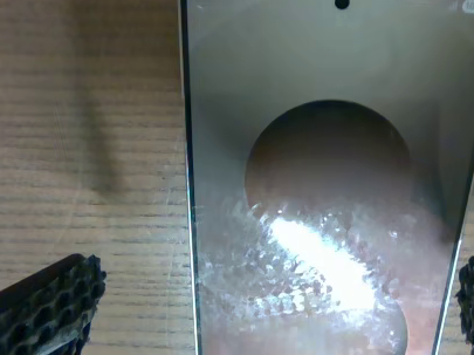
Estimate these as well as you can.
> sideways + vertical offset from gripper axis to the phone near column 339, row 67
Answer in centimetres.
1.6 to the right and 4.6 up
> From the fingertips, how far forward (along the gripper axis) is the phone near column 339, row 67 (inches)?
1.1
